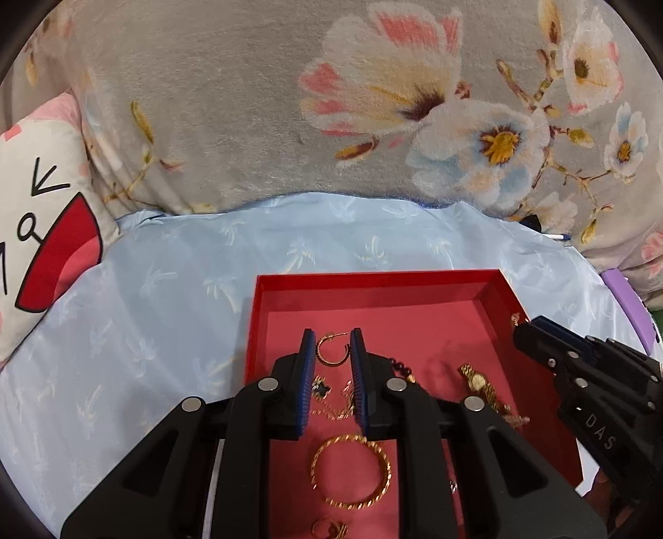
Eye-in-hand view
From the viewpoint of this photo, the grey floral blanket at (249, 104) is 9.3 inches away.
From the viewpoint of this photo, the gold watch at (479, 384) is 7.2 inches away.
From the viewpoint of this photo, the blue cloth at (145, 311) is 8.3 inches away.
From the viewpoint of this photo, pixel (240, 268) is 10.3 inches away.
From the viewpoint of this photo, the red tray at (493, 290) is 9.2 inches away.
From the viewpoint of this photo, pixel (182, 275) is 9.8 inches away.
